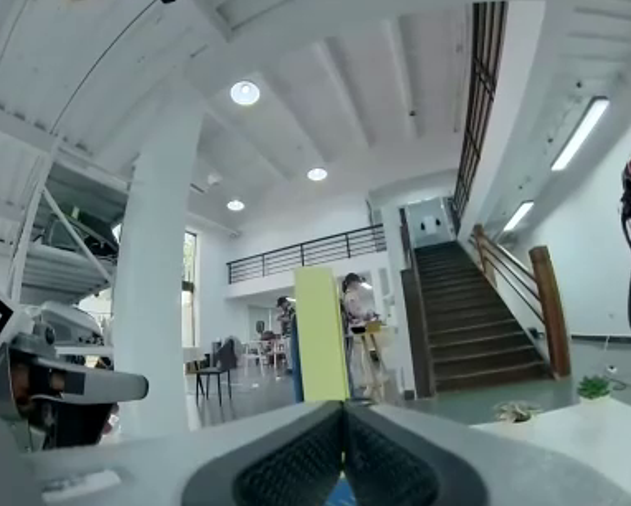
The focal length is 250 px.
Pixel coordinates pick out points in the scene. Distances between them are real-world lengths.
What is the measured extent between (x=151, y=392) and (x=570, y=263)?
5.02 m

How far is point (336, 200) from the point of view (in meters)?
7.95

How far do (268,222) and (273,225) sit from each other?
25.7 centimetres

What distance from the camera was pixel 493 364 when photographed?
2.07 metres

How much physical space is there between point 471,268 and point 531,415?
15.569 ft

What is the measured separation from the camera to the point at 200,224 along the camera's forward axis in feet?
26.32

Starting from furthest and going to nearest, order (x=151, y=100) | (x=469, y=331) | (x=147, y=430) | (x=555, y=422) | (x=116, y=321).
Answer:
(x=469, y=331) → (x=151, y=100) → (x=116, y=321) → (x=147, y=430) → (x=555, y=422)

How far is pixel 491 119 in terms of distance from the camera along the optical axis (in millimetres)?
2249

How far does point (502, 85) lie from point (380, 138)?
233.57 inches

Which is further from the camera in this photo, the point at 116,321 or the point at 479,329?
the point at 479,329

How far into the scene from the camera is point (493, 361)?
6.889 ft

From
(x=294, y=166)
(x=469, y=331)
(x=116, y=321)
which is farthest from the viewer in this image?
(x=294, y=166)

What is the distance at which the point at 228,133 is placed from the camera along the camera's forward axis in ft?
20.75

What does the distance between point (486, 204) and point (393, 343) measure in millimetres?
2607

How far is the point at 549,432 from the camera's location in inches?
10.95

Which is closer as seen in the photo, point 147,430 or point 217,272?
point 147,430

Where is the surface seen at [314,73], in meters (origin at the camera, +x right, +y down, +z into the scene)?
(-0.101, -4.169, 5.237)

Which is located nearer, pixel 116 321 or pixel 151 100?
pixel 116 321

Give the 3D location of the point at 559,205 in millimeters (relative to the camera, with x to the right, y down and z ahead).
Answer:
(3727, -836, 2828)

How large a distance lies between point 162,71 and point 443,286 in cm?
463.8

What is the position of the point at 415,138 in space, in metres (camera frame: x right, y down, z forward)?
(3.016, -3.632, 7.094)

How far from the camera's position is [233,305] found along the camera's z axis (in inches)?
332.56

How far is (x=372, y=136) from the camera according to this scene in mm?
7275
